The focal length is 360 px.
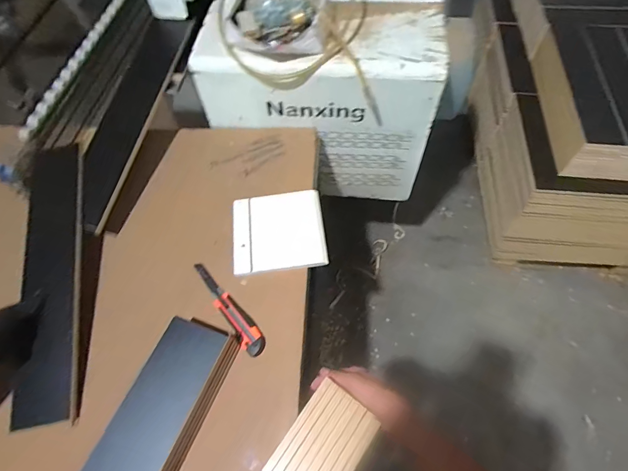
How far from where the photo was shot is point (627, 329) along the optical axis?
5.018 ft

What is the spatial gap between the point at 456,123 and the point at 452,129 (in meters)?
0.034

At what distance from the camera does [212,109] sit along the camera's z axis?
93.7cm

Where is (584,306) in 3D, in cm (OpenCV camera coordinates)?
(116.1, 30.5, 155.9)

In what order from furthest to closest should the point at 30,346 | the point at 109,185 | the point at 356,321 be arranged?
the point at 356,321
the point at 109,185
the point at 30,346

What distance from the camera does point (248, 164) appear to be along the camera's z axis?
0.928 m

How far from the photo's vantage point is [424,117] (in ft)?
2.949

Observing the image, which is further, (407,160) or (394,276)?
(394,276)

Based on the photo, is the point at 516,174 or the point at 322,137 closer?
the point at 322,137

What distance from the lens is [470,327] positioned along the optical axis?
147.3 centimetres

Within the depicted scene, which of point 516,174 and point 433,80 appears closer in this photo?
point 433,80

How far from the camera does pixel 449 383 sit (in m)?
1.385

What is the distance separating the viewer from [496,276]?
159.6 centimetres

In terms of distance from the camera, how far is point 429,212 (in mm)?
1830

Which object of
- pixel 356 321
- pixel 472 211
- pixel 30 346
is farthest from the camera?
pixel 472 211

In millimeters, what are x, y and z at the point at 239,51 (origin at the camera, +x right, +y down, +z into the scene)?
(-168, -415, 820)

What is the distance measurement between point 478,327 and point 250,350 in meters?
1.128

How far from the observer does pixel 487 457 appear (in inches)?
53.17

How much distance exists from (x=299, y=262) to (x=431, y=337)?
0.967 meters

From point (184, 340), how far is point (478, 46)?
1.914 metres

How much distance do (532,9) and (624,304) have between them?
4.256 ft

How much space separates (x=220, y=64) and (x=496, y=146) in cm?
119.4

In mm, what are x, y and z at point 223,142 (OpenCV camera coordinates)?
(-233, -240, 942)
